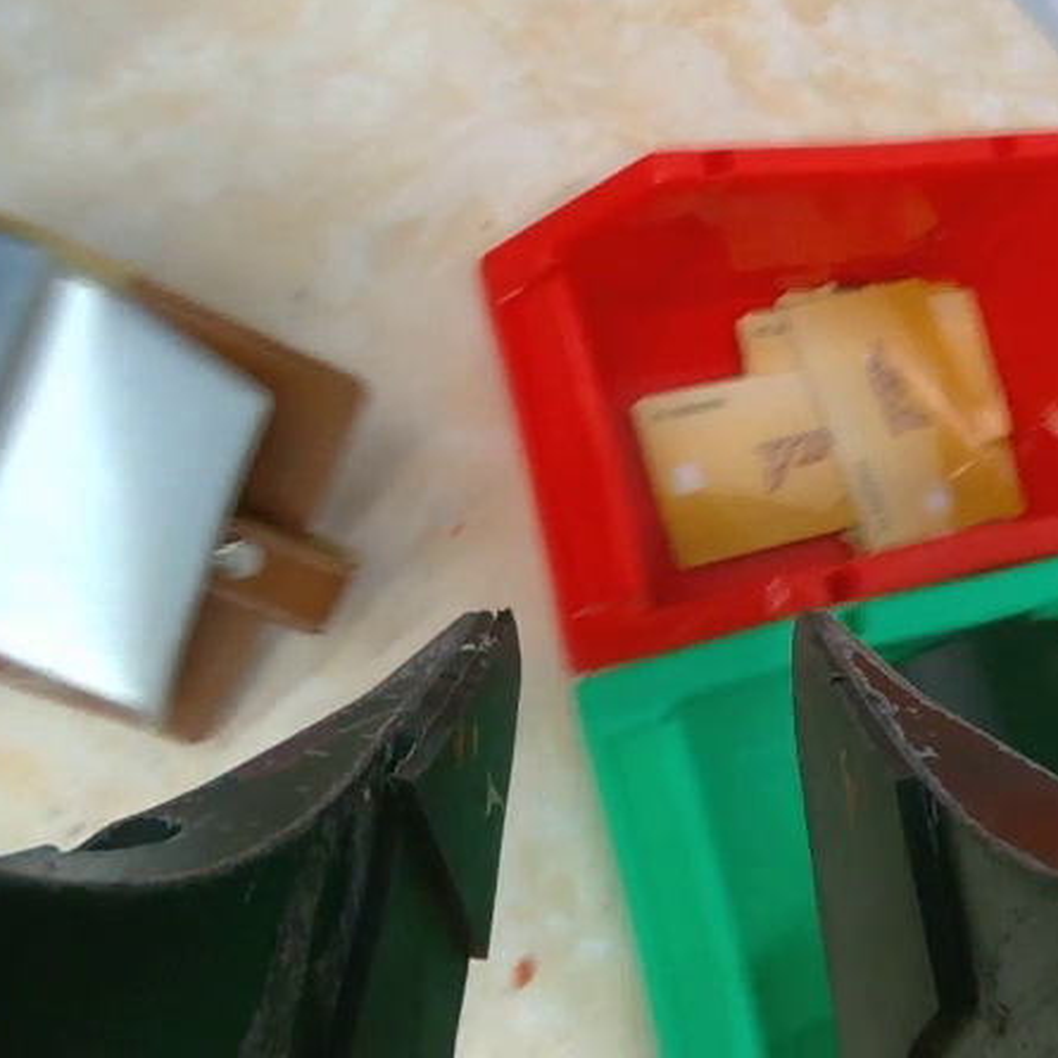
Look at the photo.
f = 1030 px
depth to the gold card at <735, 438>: 32.1 centimeters
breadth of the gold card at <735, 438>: 6.0 centimeters
